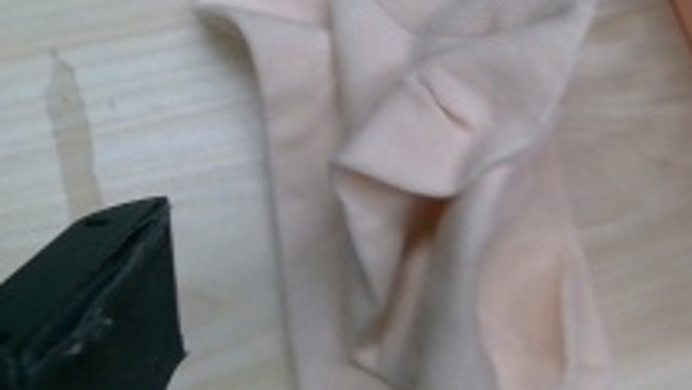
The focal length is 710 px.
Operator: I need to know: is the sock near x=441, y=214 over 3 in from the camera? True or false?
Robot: True
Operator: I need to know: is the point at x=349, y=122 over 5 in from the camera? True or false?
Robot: True
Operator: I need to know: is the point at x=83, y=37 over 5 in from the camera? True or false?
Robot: True
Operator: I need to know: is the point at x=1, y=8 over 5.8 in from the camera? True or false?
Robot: True
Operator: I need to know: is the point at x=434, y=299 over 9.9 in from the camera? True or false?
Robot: False
